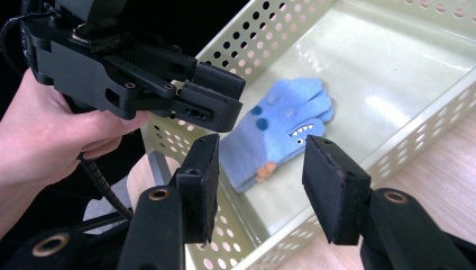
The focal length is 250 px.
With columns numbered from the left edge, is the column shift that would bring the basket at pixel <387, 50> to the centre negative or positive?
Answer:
negative
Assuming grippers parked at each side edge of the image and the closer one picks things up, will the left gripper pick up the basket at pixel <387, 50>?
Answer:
no
